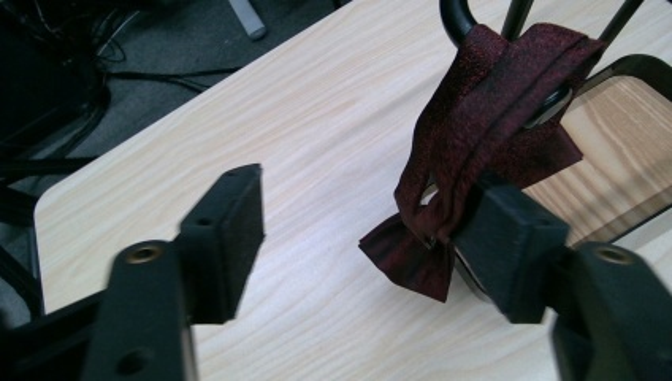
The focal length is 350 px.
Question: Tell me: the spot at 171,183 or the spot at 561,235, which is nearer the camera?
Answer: the spot at 561,235

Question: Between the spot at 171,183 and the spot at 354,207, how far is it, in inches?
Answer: 7.2 inches

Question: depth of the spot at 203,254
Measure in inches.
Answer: 3.0 inches

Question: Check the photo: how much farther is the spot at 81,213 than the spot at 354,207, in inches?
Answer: 2.4 inches

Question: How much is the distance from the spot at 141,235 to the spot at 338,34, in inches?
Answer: 10.9 inches

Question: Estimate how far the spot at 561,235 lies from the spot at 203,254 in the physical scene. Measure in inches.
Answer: 3.1 inches

